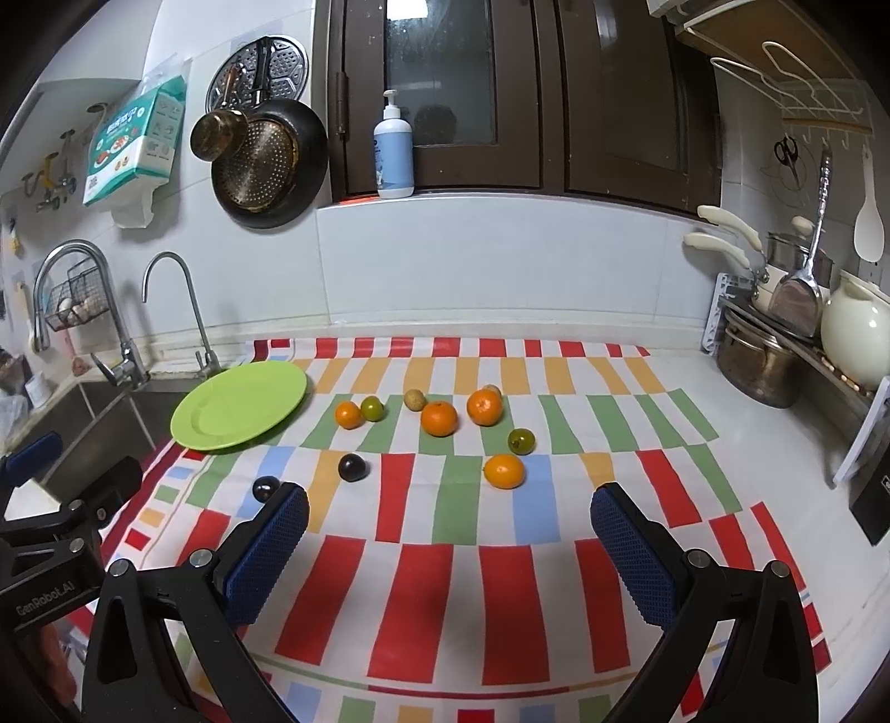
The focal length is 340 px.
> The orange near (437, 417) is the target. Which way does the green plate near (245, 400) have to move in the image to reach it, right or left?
right
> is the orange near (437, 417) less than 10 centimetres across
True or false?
true
